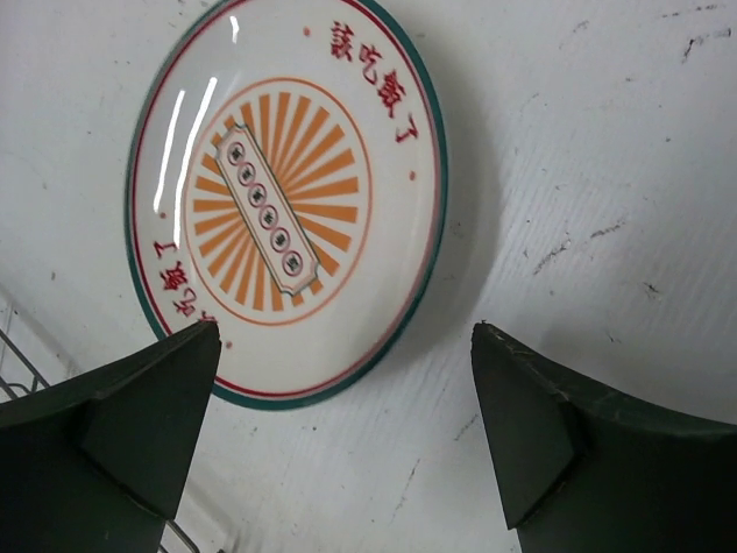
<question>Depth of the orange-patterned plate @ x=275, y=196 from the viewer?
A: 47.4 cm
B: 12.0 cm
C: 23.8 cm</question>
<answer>C</answer>
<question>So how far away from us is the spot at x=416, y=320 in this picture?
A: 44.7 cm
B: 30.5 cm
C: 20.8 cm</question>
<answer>C</answer>
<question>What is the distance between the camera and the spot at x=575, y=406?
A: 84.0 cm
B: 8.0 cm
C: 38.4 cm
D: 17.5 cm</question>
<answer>B</answer>
